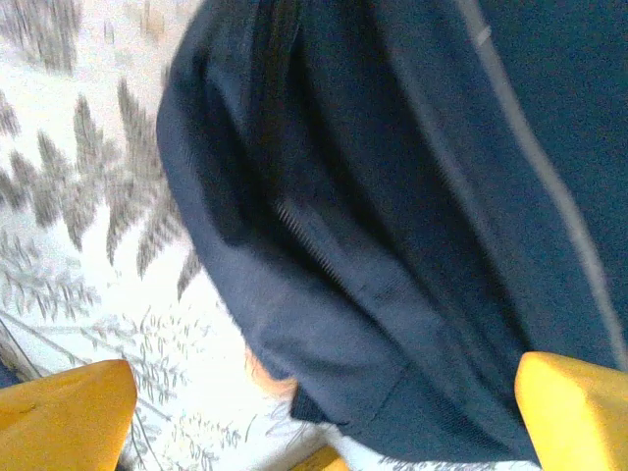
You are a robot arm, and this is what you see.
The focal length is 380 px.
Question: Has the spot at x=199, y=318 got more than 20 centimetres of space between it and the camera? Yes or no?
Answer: No.

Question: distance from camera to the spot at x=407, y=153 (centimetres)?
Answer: It's roughly 14.9 centimetres from the lens.

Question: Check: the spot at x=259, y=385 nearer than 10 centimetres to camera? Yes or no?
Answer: No.

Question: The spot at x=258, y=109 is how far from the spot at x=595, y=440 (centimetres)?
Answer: ~12.3 centimetres

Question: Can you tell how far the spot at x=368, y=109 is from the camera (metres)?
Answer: Estimated at 0.145 metres.

